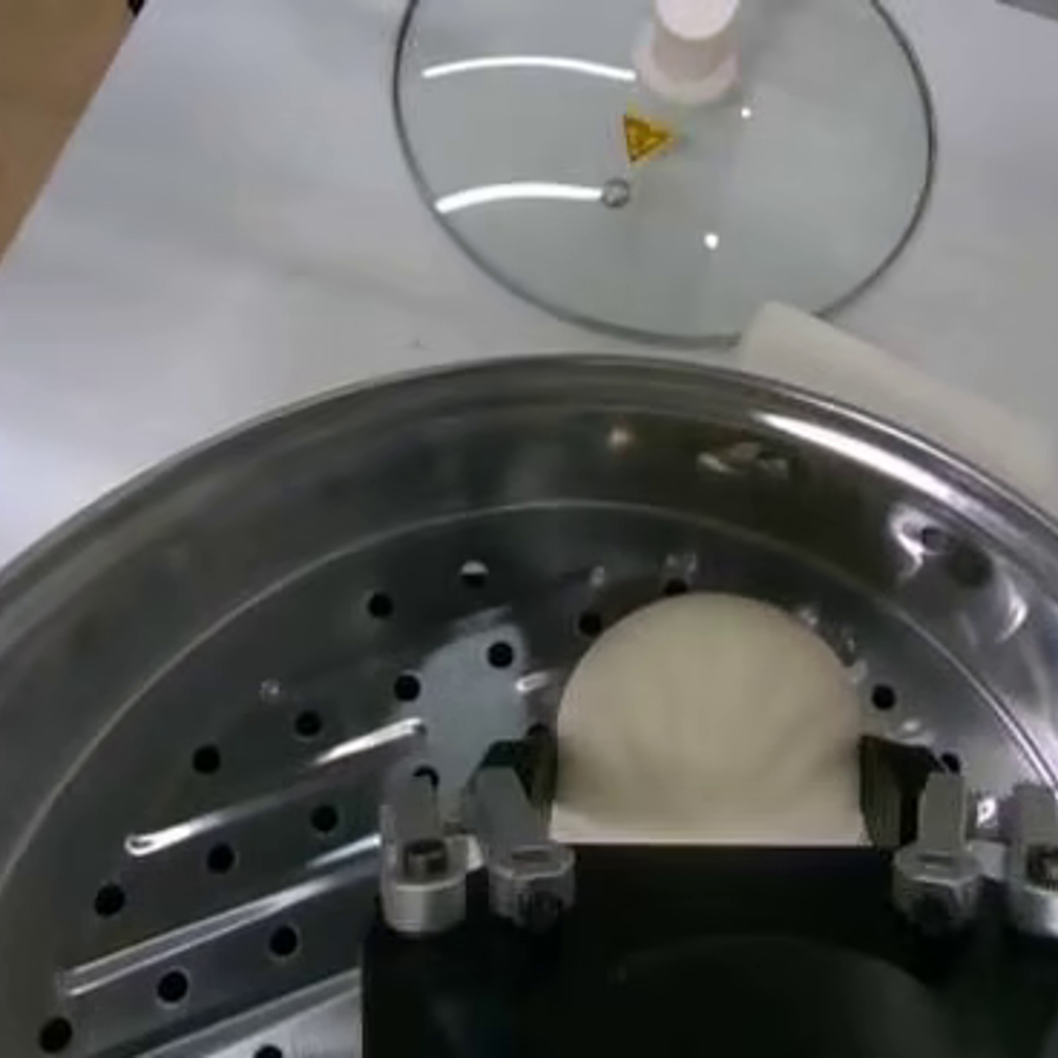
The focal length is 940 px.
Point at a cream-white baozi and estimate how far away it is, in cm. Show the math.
Position in the image: (694, 705)
Edge pixels: (556, 718), (863, 718)
Apparent size = 863 - 556 = 307 px
True size ≈ 7.7 cm
Depth = focal length * true size / apparent size = 940 * 7.7 / 307 = 23.6 cm
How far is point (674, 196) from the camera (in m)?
0.469
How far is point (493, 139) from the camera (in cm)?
47.0
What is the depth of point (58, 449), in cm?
39.2
